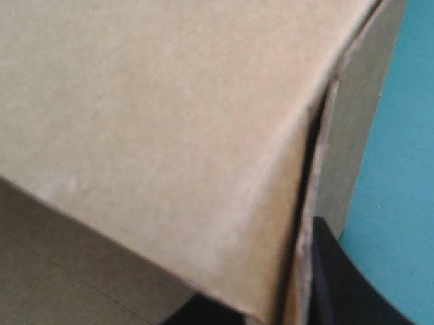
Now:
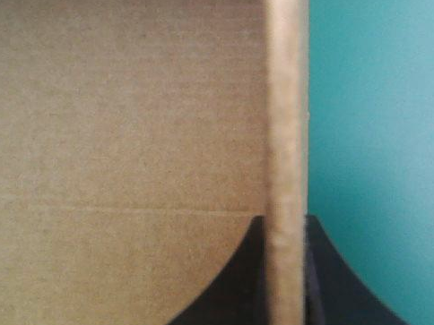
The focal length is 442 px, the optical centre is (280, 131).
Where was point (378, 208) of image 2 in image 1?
[431, 119]
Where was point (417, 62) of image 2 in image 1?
out of view
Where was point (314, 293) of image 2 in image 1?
on the gripper
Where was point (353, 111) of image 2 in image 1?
[421, 30]
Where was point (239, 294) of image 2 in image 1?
on the gripper
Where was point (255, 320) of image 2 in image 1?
on the gripper
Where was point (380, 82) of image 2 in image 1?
out of view
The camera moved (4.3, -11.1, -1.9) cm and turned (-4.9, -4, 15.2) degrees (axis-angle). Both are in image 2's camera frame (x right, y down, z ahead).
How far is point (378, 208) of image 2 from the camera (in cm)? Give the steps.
In image 1: (431, 119)
Lens distortion: small
Without the rotation = (431, 119) rotated by (4.9, 4, -15.2) degrees = (454, 36)
Parallax in y = 36 - 208 = -172 px
Pixels from centre = 36 - 131 = -95 px
Depth = (focal length * move down - pixels from centre * move ahead) / parallax = (442 * (-11.1) - (-95) * (-1.9)) / (-172) = (-4906.2 - 180.5) / (-172) = -5086.7 / (-172) = 29.6 cm
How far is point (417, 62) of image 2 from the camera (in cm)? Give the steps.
In image 1: out of view, so can't triangulate
Estimated depth: about 32.1 cm
